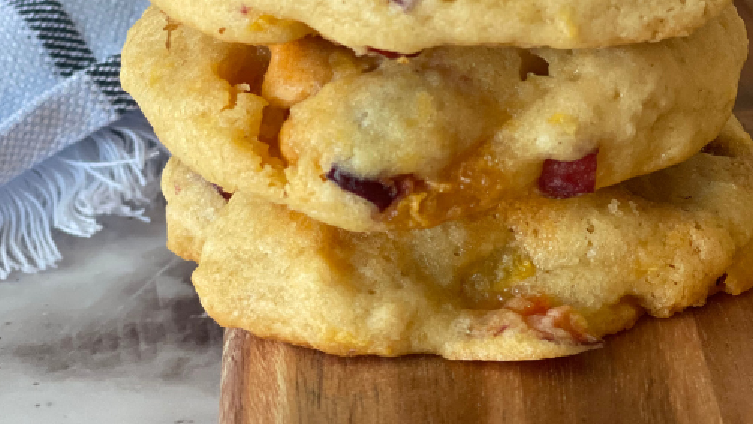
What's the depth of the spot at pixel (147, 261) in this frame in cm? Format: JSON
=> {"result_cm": 24.7}
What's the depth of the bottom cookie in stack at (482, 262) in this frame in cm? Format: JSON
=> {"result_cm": 19.8}
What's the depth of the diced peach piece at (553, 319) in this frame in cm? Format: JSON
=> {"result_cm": 19.1}
